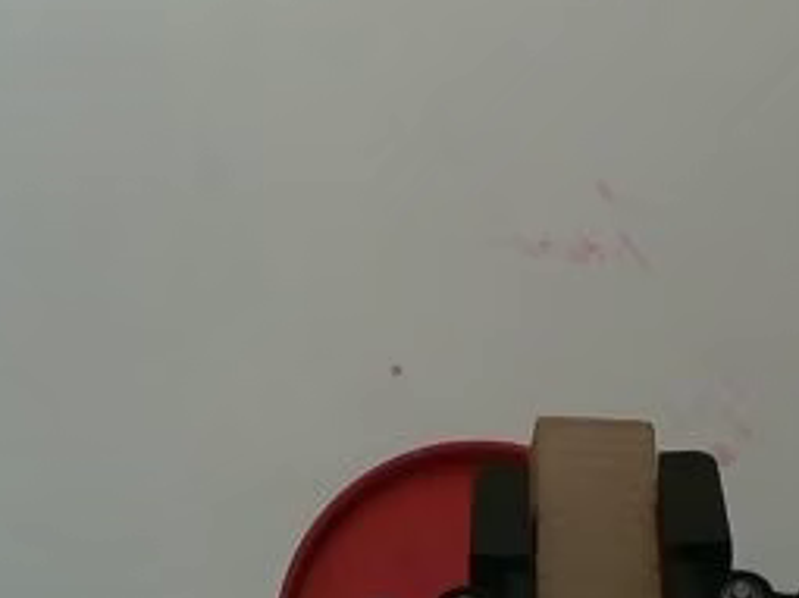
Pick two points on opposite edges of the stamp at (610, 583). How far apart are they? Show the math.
Physical span ≈ 1.6 cm
Edges: (537, 583), (662, 583)
Span in pixels = 662 - 537 = 125 px
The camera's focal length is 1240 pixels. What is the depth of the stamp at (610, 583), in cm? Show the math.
Distance from the camera = focal length · physical span / span in pixels = 1240 · 1.6 / 125 = 15.9 cm
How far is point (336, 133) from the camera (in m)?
0.272
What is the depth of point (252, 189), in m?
0.259
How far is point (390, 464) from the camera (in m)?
0.206
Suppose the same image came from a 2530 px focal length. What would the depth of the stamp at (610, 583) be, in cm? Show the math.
Distance from the camera = focal length · physical span / span in pixels = 2530 · 1.6 / 125 = 32.4 cm
